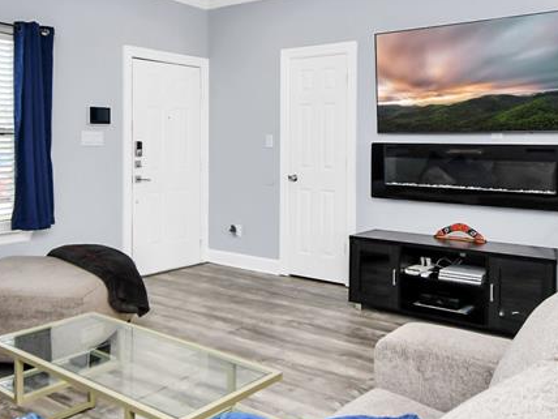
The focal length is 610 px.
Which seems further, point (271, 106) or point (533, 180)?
point (271, 106)

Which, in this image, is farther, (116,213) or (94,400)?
(116,213)

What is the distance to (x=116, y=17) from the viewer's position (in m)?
5.11

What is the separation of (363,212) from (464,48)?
61.4 inches

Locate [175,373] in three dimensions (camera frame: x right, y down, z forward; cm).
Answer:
(-41, 63, 245)

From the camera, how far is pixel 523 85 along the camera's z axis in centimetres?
433

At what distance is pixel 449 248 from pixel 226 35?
3.08 metres

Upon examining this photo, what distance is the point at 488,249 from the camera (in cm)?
425

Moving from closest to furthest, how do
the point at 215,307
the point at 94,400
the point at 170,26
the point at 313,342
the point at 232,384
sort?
the point at 232,384
the point at 94,400
the point at 313,342
the point at 215,307
the point at 170,26

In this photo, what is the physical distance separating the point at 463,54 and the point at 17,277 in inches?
136

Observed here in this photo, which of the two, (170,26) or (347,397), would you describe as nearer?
(347,397)

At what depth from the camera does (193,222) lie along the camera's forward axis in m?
6.09

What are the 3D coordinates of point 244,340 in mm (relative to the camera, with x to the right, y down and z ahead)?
(-221, 799, 3904)

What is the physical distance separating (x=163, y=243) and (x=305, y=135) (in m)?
1.69

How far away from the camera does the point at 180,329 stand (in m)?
4.08

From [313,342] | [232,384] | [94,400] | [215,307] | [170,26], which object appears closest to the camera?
[232,384]

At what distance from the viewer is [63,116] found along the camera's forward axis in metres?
4.79

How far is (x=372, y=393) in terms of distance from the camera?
1994mm

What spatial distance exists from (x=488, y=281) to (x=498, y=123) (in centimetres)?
116

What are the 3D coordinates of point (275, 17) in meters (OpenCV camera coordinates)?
(-0.03, -1.82, 5.55)

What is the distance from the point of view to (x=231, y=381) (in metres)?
2.38

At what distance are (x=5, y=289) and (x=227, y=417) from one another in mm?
2933

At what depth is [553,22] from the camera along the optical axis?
4153mm
